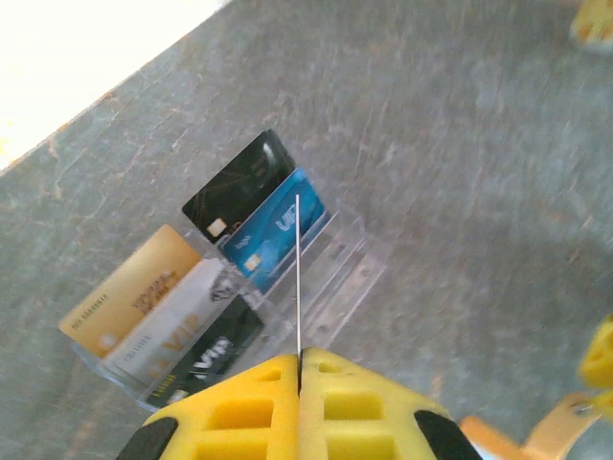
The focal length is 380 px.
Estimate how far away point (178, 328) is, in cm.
23.9
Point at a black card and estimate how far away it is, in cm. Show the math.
Pixel: (217, 210)
Edges: (198, 227), (284, 147)
Size in pixels = sqrt((284 - 198)^2 + (227 - 147)^2) = 117 px
True size ≈ 8.7 cm
Depth = focal length * true size / size in pixels = 380 * 8.7 / 117 = 28.3 cm
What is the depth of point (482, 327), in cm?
29.8
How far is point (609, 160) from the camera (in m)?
0.366
